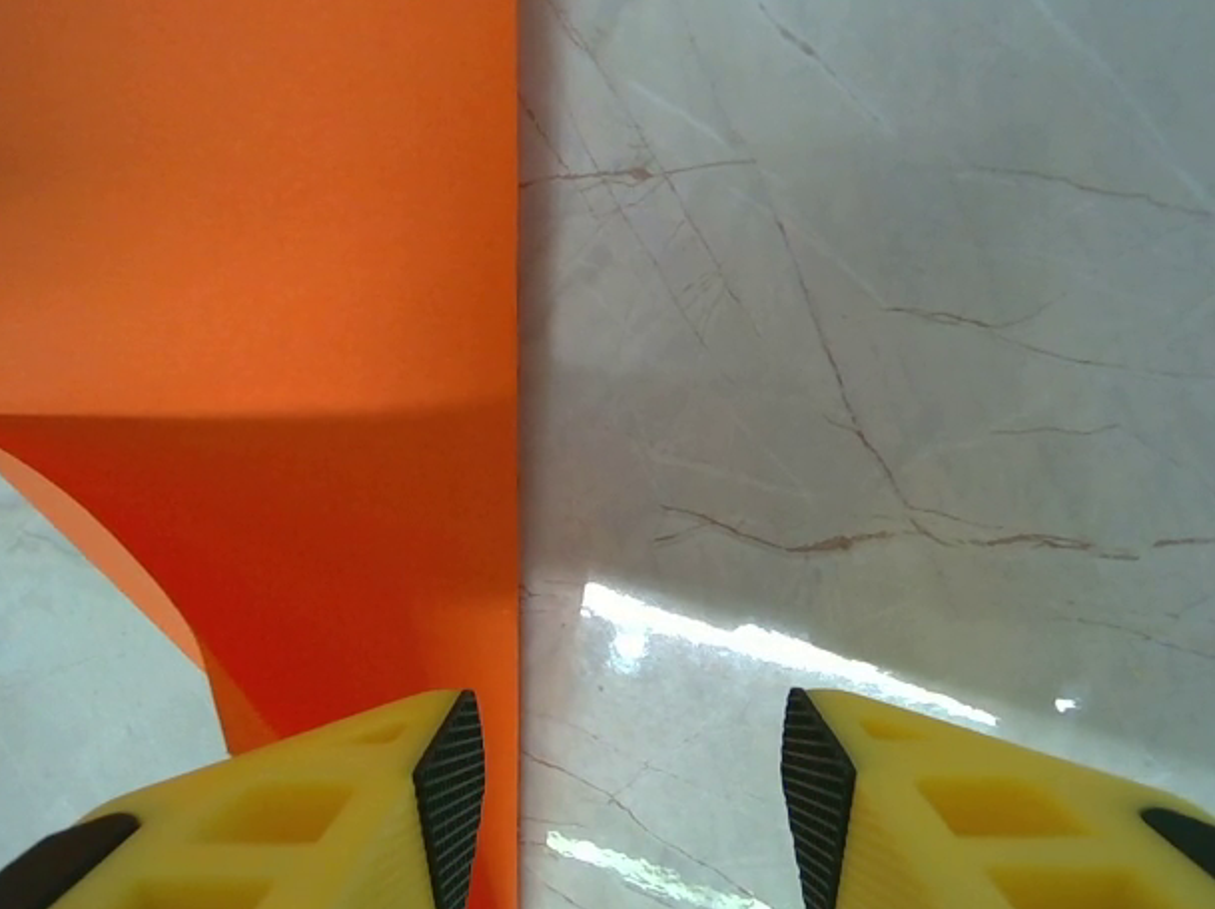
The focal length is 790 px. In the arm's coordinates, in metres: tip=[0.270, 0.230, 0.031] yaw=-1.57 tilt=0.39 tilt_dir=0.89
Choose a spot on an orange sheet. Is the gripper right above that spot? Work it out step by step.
Orange sheet: at (254, 172)
Where the gripper would land: (676, 645)
Offset right in the picture ≈ -0.064 m
Offset up in the picture ≈ 0.069 m
Picture right, in the arm's axes = (cos(yaw), sin(yaw)) = (cos(-1.57), sin(-1.57)) = (0.001, -1.000)
Picture up, in the arm's axes = (-sin(yaw), cos(yaw)) = (1.000, 0.001)
Move = offset right · picture right + offset up · picture up = -0.064 · (0.001, -1.000) + 0.069 · (1.000, 0.001) = (0.069, 0.064) m
Target = tip + move = (0.270, 0.230) + (0.069, 0.064) = (0.339, 0.294) m
Distance to move = √(0.069² + 0.064²) = 0.094 m
Lined up (within 0.02 m)? 0.094 ≥ 0.02, so no
